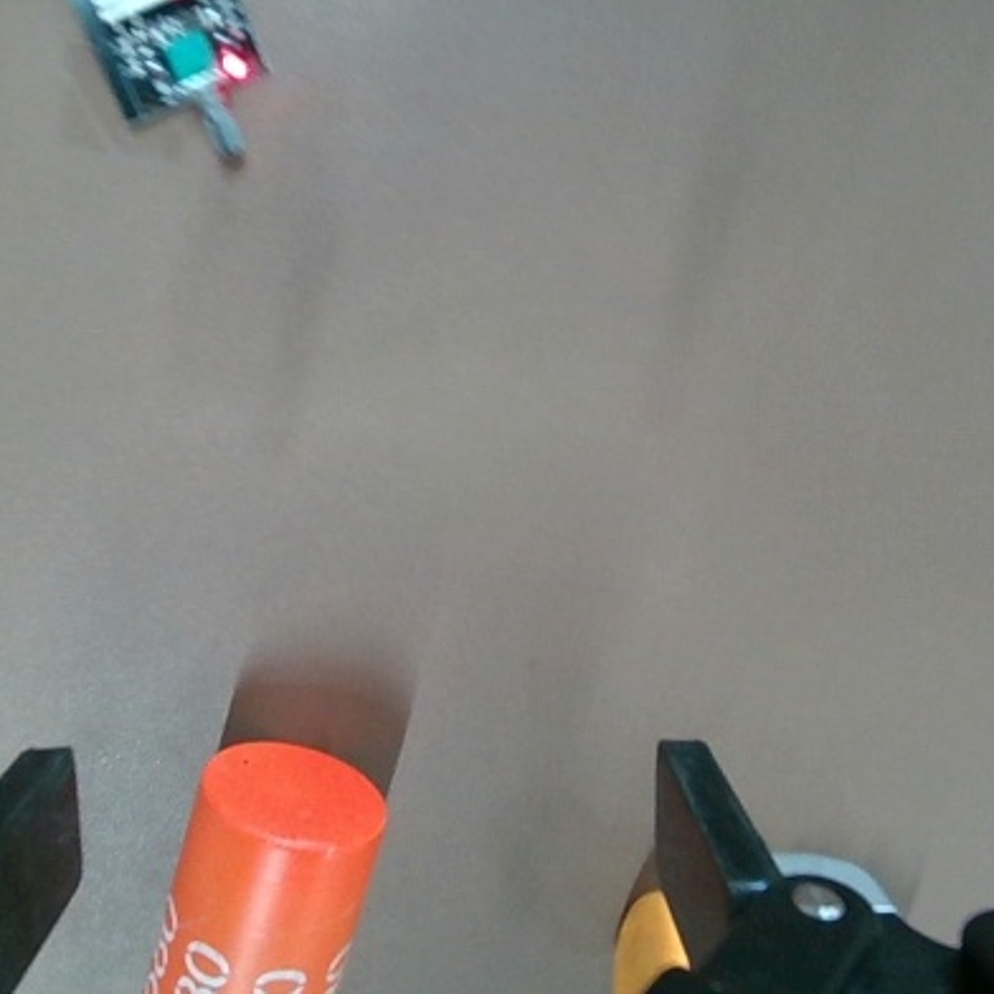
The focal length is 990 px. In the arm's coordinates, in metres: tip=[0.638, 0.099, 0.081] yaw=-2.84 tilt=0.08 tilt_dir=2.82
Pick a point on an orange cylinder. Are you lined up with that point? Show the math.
Orange cylinder: at (287, 822)
Where the gripper would land: (371, 594)
Error right in the picture ≈ -0.020 m
Error up in the picture ≈ -0.042 m
Picture right, in the arm's axes = (cos(yaw), sin(yaw)) = (cos(-2.84), sin(-2.84)) = (-0.955, -0.297)
Picture up, in the arm's axes = (-sin(yaw), cos(yaw)) = (0.297, -0.955)
Move = error right * picture right + error up * picture up = -0.020 * (-0.955, -0.297) + (-0.042) * (0.297, -0.955) = (0.007, 0.046) m
Target = tip + move = (0.638, 0.099) + (0.007, 0.046) = (0.645, 0.145) m
Distance to move = sqrt(0.007^2 + 0.046^2) = 0.047 m
Lined up (within 0.02 m)? 0.047 >= 0.02, so no
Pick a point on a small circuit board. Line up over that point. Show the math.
Small circuit board: at (158, 3)
Where the gripper would land: (371, 594)
Error right in the picture ≈ -0.045 m
Error up in the picture ≈ 0.143 m
Picture right, in the arm's axes = (cos(yaw), sin(yaw)) = (cos(-2.84), sin(-2.84)) = (-0.955, -0.297)
Picture up, in the arm's axes = (-sin(yaw), cos(yaw)) = (0.297, -0.955)
Move = error right * picture right + error up * picture up = -0.045 * (-0.955, -0.297) + 0.143 * (0.297, -0.955) = (0.085, -0.123) m
Target = tip + move = (0.638, 0.099) + (0.085, -0.123) = (0.723, -0.024) m
Distance to move = sqrt(0.085^2 + (-0.123)^2) = 0.150 m
Lined up before moving (within 0.02 m)? 0.150 >= 0.02, so no
